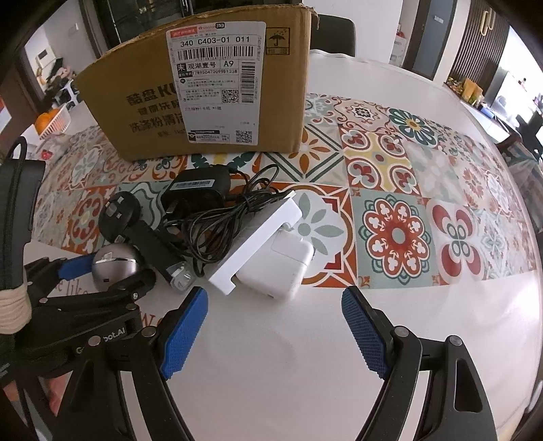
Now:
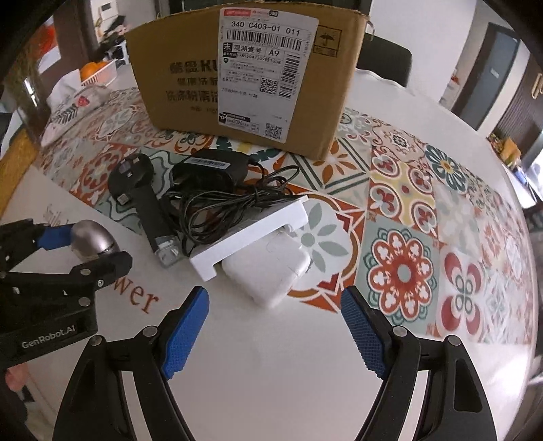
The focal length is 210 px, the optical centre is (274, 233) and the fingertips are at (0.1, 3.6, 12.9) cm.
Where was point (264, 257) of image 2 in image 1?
[272, 257]
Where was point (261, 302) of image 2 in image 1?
[280, 298]
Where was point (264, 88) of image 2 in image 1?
[226, 98]
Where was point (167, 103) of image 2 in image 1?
[133, 135]
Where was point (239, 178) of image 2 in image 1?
[225, 190]
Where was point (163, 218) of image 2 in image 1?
[166, 248]
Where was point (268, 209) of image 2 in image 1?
[261, 212]
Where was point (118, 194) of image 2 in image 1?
[113, 237]
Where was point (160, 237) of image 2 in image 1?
[170, 267]
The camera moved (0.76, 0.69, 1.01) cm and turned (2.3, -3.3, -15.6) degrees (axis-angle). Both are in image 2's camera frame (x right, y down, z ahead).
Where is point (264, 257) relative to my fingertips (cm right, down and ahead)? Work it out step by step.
In image 1: (272, 257)
Lens distortion: small
Corrected for the turn = (272, 257) rotated by (-2.3, 3.3, 15.6) degrees = (276, 266)
Parallax in x = 276 − 264 = 12 px
Pixels from centre = 276 − 274 = 2 px
Depth = (focal length × move right − pixels from centre × move ahead) / parallax = (210 × 0.76 − 2 × 1.01) / 12 = (159.6 − 2.02) / 12 = 157.58 / 12 = 13.1 cm
Right of the camera = (x − centre x) × depth / focal length = (264 − 274) × 13.1 / 210 = -0.6 cm
Down from the camera = (y − centre y) × depth / focal length = (257 − 233) × 13.1 / 210 = 1.5 cm
Offset = (right, down, depth) − fingertips = (-0.6, 1.5, 13.1) − (0.1, 3.6, 12.9) = (-0.7, -2.1, 0.2) cm
Between the fingers? no
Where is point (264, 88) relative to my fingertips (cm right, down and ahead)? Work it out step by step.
In image 1: (226, 98)
Lens distortion: too large to triangulate
Estimated depth ≈ 14.3 cm
Right of the camera ≈ -0.8 cm
Down from the camera ≈ -12.1 cm
Offset = (right, down, depth) − fingertips = (-0.8, -12.1, 14.3) − (0.1, 3.6, 12.9) = (-0.9, -15.7, 1.4) cm
Between the fingers? no
